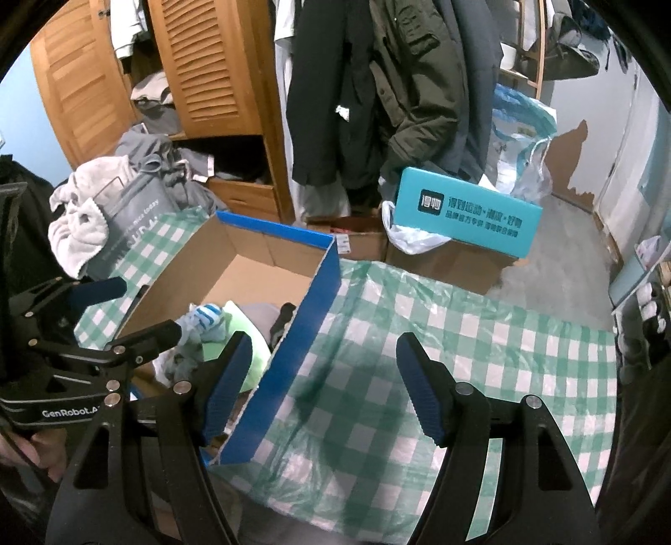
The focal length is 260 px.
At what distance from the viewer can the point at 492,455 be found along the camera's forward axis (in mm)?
235

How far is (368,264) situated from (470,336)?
20.6 centimetres

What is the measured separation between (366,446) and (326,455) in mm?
52

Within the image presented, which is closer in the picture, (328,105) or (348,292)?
(348,292)

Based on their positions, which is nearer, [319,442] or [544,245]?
[319,442]

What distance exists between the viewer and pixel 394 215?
558 millimetres

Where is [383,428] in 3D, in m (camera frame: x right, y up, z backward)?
(0.076, -0.204, -0.285)

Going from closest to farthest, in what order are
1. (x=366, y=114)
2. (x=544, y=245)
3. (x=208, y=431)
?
(x=208, y=431)
(x=366, y=114)
(x=544, y=245)

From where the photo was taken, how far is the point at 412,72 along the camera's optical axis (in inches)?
16.03

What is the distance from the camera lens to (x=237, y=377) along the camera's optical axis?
0.312 ft

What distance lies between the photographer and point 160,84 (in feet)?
2.258

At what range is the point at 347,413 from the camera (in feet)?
0.971

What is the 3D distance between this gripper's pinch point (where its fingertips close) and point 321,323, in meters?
0.252

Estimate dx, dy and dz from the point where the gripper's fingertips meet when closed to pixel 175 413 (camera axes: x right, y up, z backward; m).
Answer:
(-0.047, -0.008, 0.068)

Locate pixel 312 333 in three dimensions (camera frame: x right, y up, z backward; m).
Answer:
(-0.017, -0.085, -0.346)

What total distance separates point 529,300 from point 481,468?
1018 mm

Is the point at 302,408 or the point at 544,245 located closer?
the point at 302,408

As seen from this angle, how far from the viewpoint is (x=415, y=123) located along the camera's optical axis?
450 millimetres

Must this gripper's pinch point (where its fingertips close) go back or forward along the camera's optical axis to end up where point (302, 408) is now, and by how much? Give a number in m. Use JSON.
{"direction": "forward", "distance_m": 0.170}

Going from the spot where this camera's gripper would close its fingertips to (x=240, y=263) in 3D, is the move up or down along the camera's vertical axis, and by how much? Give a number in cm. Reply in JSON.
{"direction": "up", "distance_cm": 5.0}

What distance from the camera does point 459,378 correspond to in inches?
12.42

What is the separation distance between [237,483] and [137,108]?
137.5 centimetres

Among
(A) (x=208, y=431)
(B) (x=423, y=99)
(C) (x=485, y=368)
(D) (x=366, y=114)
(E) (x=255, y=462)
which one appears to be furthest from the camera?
(D) (x=366, y=114)

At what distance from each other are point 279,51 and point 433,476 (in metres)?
0.906

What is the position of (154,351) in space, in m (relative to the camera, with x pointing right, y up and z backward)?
(-0.095, -0.045, -0.117)

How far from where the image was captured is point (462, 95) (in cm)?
35.4

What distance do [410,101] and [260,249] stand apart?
48.7 cm
